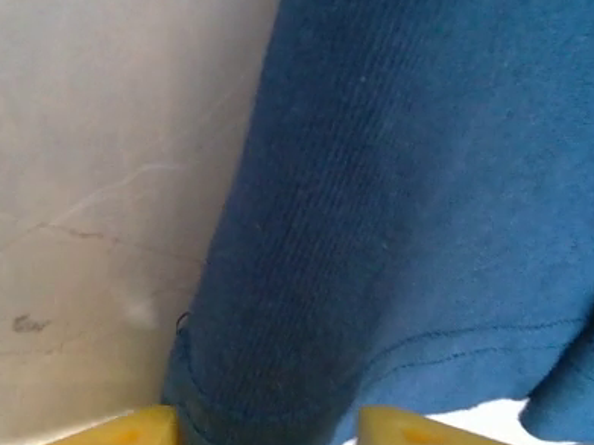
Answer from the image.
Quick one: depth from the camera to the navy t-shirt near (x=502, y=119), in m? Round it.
The depth is 0.09 m.

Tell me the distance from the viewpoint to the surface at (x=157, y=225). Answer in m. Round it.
0.08 m.

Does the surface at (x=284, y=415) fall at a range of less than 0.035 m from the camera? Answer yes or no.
No.

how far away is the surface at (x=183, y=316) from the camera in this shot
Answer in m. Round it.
Maybe 0.09 m.

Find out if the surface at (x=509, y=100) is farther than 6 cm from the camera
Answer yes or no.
Yes.

